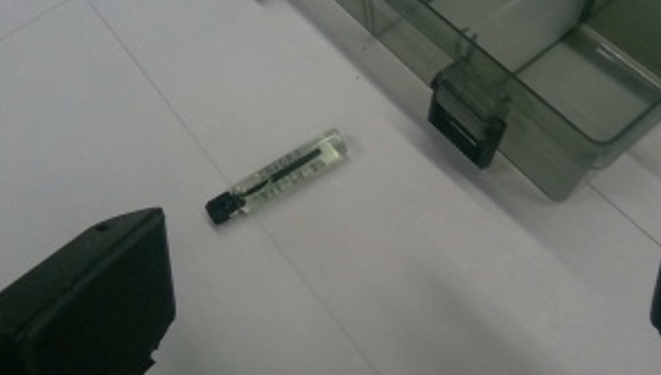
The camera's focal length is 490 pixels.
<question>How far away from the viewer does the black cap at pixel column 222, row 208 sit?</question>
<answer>16.6 cm</answer>
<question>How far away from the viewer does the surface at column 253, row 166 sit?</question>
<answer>18.0 cm</answer>
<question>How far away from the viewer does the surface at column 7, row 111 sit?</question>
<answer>20.6 cm</answer>
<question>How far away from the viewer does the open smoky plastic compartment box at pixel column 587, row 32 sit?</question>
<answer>17.9 cm</answer>
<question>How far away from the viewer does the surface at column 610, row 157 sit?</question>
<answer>12.2 cm</answer>
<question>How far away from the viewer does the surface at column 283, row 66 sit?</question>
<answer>19.6 cm</answer>
